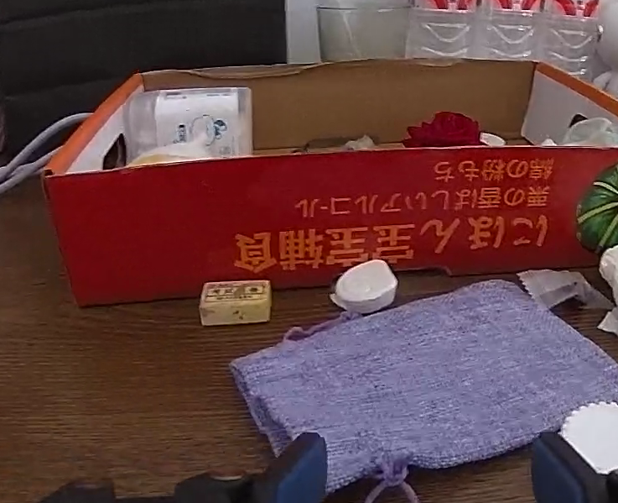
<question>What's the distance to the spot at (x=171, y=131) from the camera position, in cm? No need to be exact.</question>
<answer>40</answer>
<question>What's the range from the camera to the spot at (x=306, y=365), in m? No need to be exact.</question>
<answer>0.23</answer>
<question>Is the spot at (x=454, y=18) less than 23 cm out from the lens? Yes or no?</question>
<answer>no</answer>
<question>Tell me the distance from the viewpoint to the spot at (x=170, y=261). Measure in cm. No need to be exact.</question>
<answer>29</answer>
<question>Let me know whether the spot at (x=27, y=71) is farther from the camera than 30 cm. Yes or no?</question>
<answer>yes</answer>
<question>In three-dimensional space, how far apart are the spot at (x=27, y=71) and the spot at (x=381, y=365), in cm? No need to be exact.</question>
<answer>43</answer>
